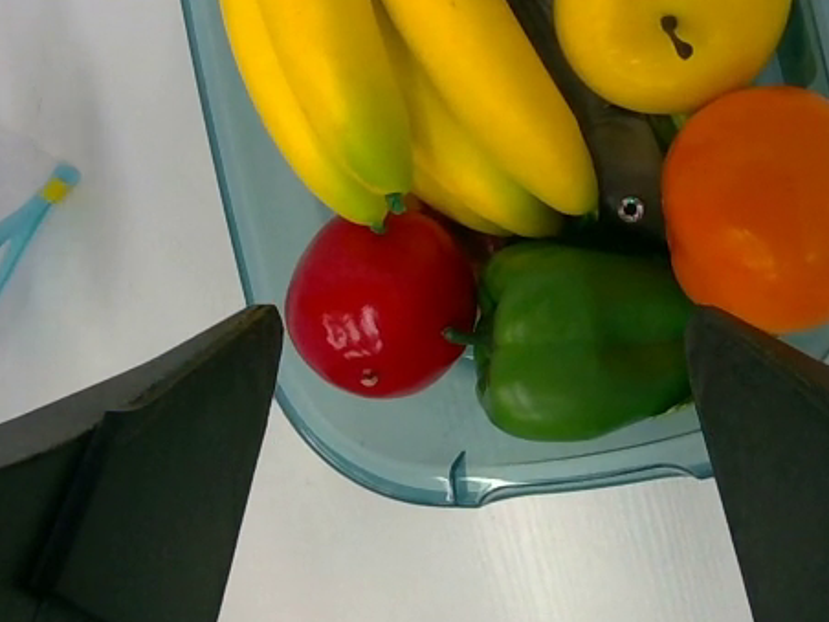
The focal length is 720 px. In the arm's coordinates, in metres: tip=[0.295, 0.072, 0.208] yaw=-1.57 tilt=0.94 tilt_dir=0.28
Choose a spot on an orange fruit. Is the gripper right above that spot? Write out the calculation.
Orange fruit: pixel (769, 208)
Spot straight below the gripper: (597, 289)
Offset right in the image ≈ 0.058 m
Offset up in the image ≈ 0.027 m
Image right, in the arm's axes = (cos(yaw), sin(yaw)) = (cos(-1.57), sin(-1.57)) = (0.001, -1.000)
Image up, in the arm's axes = (-sin(yaw), cos(yaw)) = (1.000, 0.001)
Move = offset right × image right + offset up × image up = 0.058 × (0.001, -1.000) + 0.027 × (1.000, 0.001) = (0.027, -0.058) m
Target = tip + move = (0.295, 0.072) + (0.027, -0.058) = (0.322, 0.014) m
Distance to move = √(0.027² + (-0.058)²) = 0.064 m
Lined up (within 0.02 m)? 0.064 ≥ 0.02, so no
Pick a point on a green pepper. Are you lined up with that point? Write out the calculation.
Green pepper: pixel (582, 342)
Spot straight below the gripper: (597, 289)
Offset right in the image ≈ -0.004 m
Offset up in the image ≈ -0.018 m
Image right, in the arm's axes = (cos(yaw), sin(yaw)) = (cos(-1.57), sin(-1.57)) = (0.001, -1.000)
Image up, in the arm's axes = (-sin(yaw), cos(yaw)) = (1.000, 0.001)
Move = offset right × image right + offset up × image up = -0.004 × (0.001, -1.000) + (-0.018) × (1.000, 0.001) = (-0.018, 0.004) m
Target = tip + move = (0.295, 0.072) + (-0.018, 0.004) = (0.277, 0.076) m
Distance to move = √((-0.018)² + 0.004²) = 0.018 m
Lined up (within 0.02 m)? 0.018 < 0.02, so yes
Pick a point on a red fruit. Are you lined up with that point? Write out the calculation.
Red fruit: pixel (380, 305)
Spot straight below the gripper: (597, 289)
Offset right in the image ≈ -0.077 m
Offset up in the image ≈ -0.006 m
Image right, in the arm's axes = (cos(yaw), sin(yaw)) = (cos(-1.57), sin(-1.57)) = (0.001, -1.000)
Image up, in the arm's axes = (-sin(yaw), cos(yaw)) = (1.000, 0.001)
Move = offset right × image right + offset up × image up = -0.077 × (0.001, -1.000) + (-0.006) × (1.000, 0.001) = (-0.006, 0.077) m
Target = tip + move = (0.295, 0.072) + (-0.006, 0.077) = (0.289, 0.149) m
Distance to move = √((-0.006)² + 0.077²) = 0.077 m
Lined up (within 0.02 m)? 0.077 ≥ 0.02, so no
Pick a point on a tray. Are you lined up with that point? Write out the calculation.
Tray: pixel (202, 55)
Spot straight below the gripper: (597, 289)
Offset right in the image ≈ -0.169 m
Offset up in the image ≈ 0.099 m
Image right, in the arm's axes = (cos(yaw), sin(yaw)) = (cos(-1.57), sin(-1.57)) = (0.001, -1.000)
Image up, in the arm's axes = (-sin(yaw), cos(yaw)) = (1.000, 0.001)
Move = offset right × image right + offset up × image up = -0.169 × (0.001, -1.000) + 0.099 × (1.000, 0.001) = (0.099, 0.169) m
Target = tip + move = (0.295, 0.072) + (0.099, 0.169) = (0.394, 0.241) m
Distance to move = √(0.099² + 0.169²) = 0.196 m
Lined up (within 0.02 m)? 0.196 ≥ 0.02, so no
